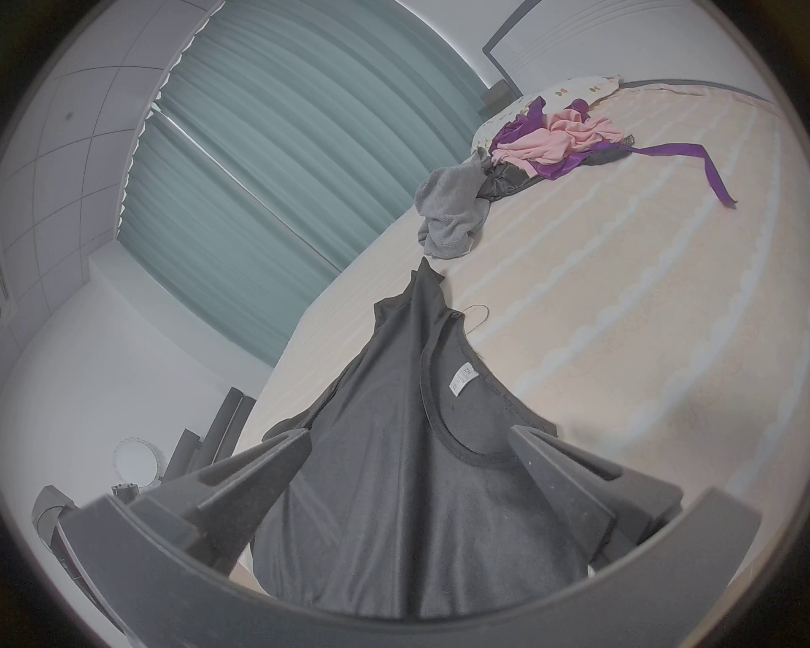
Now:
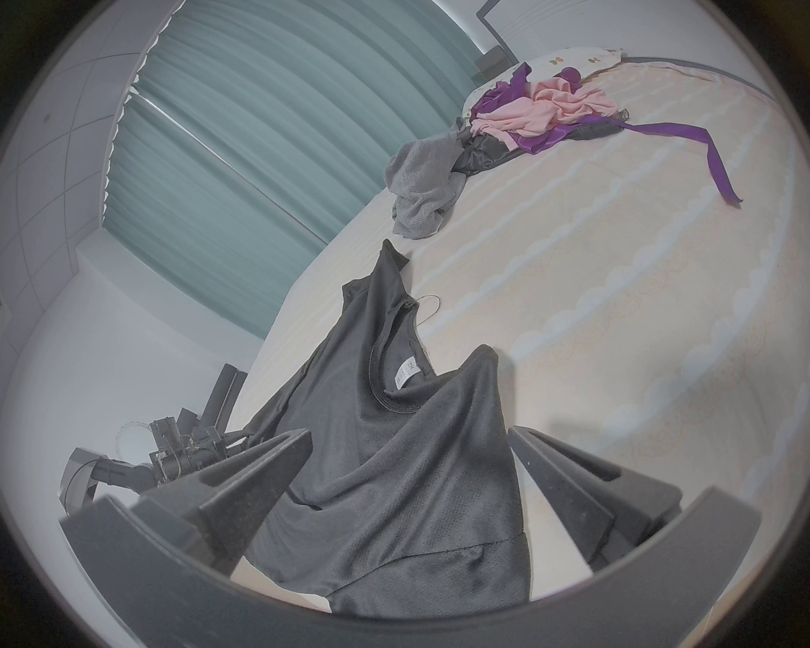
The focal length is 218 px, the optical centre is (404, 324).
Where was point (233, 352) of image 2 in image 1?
[240, 377]
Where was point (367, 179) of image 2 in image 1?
[381, 210]
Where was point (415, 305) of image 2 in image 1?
[462, 316]
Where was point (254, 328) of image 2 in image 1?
[262, 354]
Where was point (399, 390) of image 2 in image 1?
[456, 396]
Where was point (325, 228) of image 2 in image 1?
[339, 256]
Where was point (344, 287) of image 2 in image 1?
[376, 305]
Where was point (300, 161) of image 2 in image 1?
[317, 190]
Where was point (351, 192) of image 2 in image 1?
[365, 221]
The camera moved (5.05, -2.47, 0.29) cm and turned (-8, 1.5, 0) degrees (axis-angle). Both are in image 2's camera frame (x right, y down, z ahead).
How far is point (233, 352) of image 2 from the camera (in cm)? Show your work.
In image 1: (240, 377)
Lens distortion: too large to triangulate
Depth by eye ≈ 207.9 cm
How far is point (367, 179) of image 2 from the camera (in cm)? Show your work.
In image 1: (381, 210)
Lens distortion: too large to triangulate
Depth by eye ≈ 130.1 cm
